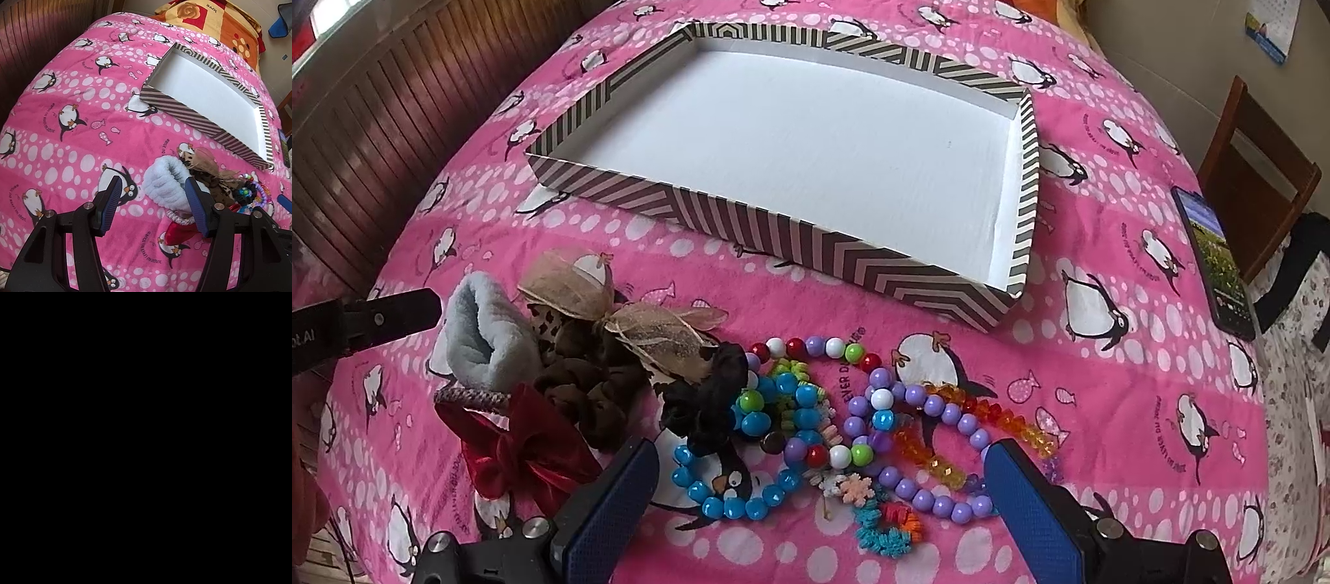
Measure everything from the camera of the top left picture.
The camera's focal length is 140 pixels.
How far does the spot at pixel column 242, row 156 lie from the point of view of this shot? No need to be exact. 9 in
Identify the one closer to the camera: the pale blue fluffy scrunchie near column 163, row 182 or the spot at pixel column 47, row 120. The pale blue fluffy scrunchie near column 163, row 182
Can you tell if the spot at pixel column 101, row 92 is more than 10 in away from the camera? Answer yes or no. No
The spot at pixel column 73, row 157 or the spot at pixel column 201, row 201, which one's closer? The spot at pixel column 201, row 201
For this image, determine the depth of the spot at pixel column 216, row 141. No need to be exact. 9 in
